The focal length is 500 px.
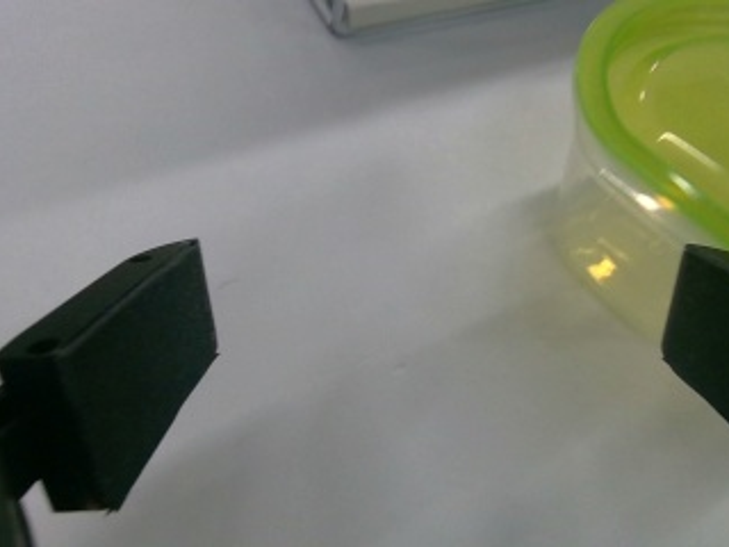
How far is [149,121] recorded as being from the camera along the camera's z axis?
0.18 m

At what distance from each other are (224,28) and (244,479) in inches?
7.03

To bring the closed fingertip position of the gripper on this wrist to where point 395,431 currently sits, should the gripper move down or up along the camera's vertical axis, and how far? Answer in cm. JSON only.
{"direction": "down", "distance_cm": 4.0}

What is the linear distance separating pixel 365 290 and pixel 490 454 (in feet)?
0.19

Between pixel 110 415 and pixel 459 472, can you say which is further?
pixel 459 472

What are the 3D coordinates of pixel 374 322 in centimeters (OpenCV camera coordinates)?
(0.3, 1.4, 14.6)

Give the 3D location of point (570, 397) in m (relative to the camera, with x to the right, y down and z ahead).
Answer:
(0.059, 0.035, 0.136)

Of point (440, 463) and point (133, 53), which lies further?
point (133, 53)

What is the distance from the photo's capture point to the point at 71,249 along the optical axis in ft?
0.51

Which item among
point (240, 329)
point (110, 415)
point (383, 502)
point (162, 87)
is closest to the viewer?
point (110, 415)

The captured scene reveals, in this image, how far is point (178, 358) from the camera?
0.08m

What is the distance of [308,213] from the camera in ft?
0.54

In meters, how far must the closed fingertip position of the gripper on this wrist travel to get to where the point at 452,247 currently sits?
0.05

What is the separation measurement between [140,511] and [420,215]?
0.11m

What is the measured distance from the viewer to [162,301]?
0.08m

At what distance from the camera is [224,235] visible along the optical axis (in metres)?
0.16

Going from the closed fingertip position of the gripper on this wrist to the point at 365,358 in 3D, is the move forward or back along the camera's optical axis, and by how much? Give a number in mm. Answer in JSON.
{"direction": "forward", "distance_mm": 30}

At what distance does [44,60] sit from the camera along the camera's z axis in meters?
0.20

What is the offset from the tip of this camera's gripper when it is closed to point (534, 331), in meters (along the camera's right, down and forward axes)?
(0.032, 0.016, 0.036)

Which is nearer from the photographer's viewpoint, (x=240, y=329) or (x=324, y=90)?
(x=240, y=329)

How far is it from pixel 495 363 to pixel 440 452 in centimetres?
3.0

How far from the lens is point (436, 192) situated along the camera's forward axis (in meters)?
0.17

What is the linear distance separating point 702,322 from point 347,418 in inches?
3.39

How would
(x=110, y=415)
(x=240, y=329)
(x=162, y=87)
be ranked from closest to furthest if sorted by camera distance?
(x=110, y=415)
(x=240, y=329)
(x=162, y=87)

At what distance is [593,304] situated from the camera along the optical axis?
152 mm

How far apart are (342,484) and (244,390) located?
3.6 cm

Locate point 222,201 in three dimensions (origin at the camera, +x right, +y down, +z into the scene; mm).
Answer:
(-46, -23, 166)
